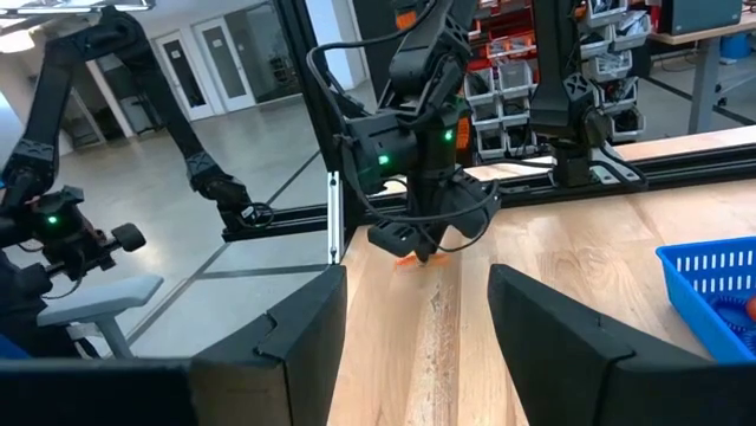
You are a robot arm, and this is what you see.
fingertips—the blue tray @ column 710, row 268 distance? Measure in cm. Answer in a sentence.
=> The fingertips are 39.4 centimetres from the blue tray @ column 710, row 268.
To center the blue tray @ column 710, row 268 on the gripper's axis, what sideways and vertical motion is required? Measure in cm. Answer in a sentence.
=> To center the blue tray @ column 710, row 268 on the tool axis, the gripper moves 30.2 centimetres right and 11.7 centimetres down.
